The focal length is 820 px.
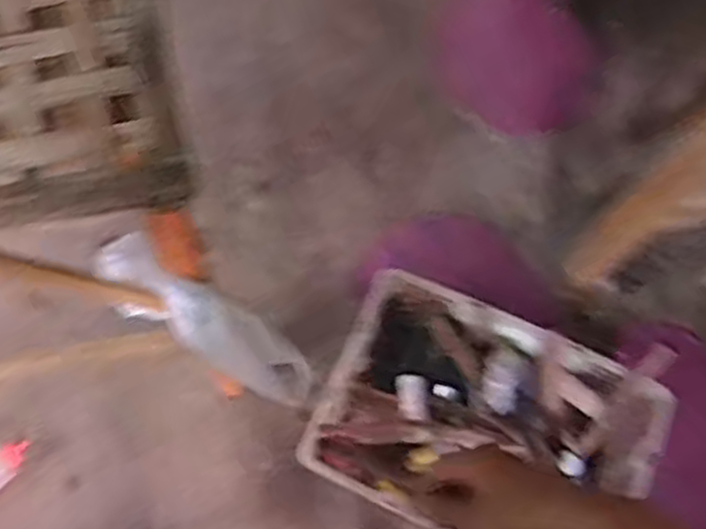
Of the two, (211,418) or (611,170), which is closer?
(211,418)

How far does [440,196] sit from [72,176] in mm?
1136

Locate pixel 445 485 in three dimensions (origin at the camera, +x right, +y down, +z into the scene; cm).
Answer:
(6.2, 15.2, 57.5)

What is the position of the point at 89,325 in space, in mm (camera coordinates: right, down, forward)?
(-483, 112, 1442)

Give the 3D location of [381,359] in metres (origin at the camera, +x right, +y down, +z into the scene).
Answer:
(0.041, 0.152, 1.318)

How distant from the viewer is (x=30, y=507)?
1.31 m

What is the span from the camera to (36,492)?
1318 millimetres

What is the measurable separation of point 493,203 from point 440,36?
365 mm

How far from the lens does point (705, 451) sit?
4.917ft

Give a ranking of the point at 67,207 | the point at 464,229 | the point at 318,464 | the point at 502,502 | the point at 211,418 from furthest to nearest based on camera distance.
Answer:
the point at 464,229, the point at 211,418, the point at 318,464, the point at 502,502, the point at 67,207

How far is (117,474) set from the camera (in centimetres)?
133.2

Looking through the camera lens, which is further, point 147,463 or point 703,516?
point 703,516

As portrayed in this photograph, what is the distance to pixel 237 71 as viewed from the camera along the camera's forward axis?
5.213 ft

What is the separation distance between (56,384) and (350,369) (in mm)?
499

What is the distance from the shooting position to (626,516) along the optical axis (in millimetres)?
504

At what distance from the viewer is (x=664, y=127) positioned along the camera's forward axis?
4.702 ft

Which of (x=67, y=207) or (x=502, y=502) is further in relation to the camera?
(x=502, y=502)

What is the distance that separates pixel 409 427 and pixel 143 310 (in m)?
0.53

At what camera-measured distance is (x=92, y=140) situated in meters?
0.50

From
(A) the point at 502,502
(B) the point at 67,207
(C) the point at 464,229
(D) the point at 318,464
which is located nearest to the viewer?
(B) the point at 67,207

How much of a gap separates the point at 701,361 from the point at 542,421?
38.3 cm

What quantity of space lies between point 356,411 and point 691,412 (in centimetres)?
60.6

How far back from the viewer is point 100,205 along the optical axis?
48.2 cm
